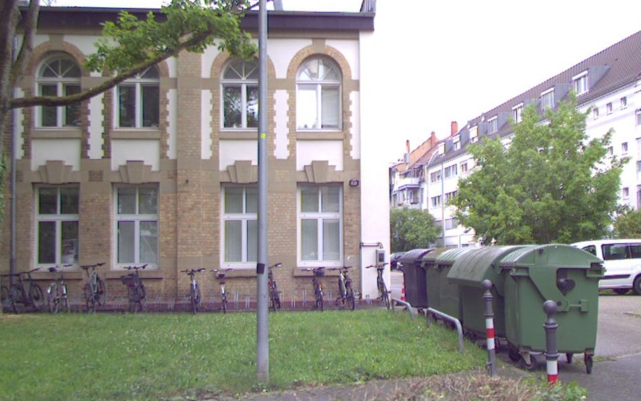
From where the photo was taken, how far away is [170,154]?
18122mm

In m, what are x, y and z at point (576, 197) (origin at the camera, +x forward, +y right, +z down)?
(31.04, 12.01, -0.12)

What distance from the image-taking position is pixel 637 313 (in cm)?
1394

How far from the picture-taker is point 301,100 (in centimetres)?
1912

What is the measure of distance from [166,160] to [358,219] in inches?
214

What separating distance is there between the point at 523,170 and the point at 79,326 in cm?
2781

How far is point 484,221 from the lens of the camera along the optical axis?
32992 mm

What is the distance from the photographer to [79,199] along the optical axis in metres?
17.9

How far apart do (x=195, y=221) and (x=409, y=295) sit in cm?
661

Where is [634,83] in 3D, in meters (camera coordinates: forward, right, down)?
(45.41, 21.37, -7.62)

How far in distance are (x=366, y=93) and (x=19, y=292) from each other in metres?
10.1

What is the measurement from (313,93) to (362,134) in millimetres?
1957

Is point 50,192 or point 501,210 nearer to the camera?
point 50,192

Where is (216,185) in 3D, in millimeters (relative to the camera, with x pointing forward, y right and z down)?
(18148, -2812, -380)

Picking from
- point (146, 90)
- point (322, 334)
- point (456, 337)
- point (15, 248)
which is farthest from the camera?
point (146, 90)

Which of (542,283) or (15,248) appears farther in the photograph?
(15,248)

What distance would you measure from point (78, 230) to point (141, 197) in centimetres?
190

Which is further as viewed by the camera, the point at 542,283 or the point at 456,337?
the point at 456,337

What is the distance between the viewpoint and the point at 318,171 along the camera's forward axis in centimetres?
1824

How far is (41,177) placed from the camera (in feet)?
58.6

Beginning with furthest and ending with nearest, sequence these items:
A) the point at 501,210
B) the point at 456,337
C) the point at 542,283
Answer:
the point at 501,210, the point at 456,337, the point at 542,283

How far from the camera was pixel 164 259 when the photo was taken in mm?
17916

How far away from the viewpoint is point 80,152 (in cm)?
1801
